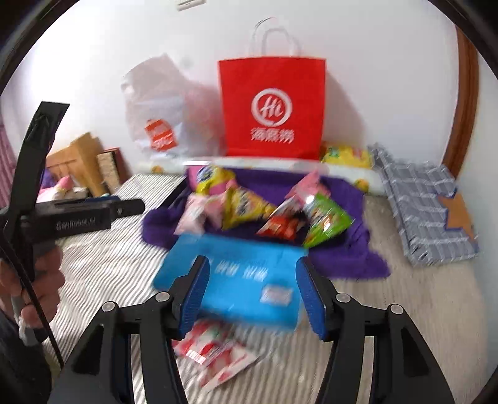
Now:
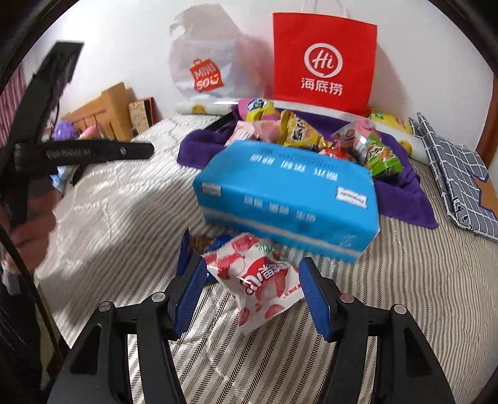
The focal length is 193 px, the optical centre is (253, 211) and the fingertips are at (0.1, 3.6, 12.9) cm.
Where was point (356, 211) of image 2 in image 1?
[276, 312]
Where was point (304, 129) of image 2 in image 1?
[248, 203]
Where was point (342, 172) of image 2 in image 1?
[272, 265]
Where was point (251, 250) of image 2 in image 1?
[203, 336]
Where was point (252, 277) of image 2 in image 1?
[205, 357]
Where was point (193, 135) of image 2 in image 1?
[149, 216]
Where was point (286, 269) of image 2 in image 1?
[229, 349]
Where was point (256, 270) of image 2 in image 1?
[208, 351]
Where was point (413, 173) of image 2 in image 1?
[362, 228]
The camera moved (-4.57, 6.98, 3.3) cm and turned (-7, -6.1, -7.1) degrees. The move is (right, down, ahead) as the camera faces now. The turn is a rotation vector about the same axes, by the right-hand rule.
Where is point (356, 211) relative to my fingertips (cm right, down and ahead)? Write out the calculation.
Match in image 1: (276, 312)
Lens distortion: too large to triangulate
Depth ≈ 12.6 cm
Right of the camera ≈ 7.5 cm
Down from the camera ≈ 0.0 cm
From the fingertips = (right, down, depth) − fingertips = (7.5, 0.0, 12.6) − (0.1, 3.6, 12.9) = (7.4, -3.6, -0.3) cm
Between the fingers? no
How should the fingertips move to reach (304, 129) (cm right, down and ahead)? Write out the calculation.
Match in image 1: (248, 203)
Lens distortion: too large to triangulate
Depth ≈ 24.8 cm
Right of the camera ≈ 7.3 cm
Down from the camera ≈ -11.6 cm
From the fingertips = (right, down, depth) − fingertips = (7.3, -11.6, 24.8) − (0.1, 3.6, 12.9) = (7.2, -15.2, 11.9) cm
Between the fingers? no
